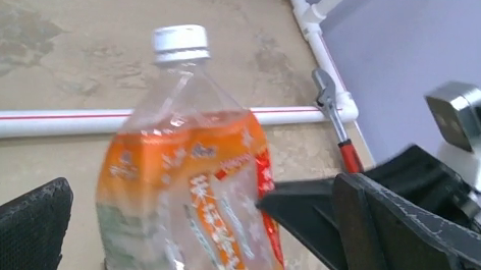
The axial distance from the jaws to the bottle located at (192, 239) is 2.1 centimetres.
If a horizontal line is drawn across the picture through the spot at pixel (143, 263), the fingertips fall above it.
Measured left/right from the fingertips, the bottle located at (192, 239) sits 1.3 centimetres left.
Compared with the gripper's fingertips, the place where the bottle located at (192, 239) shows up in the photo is lower.
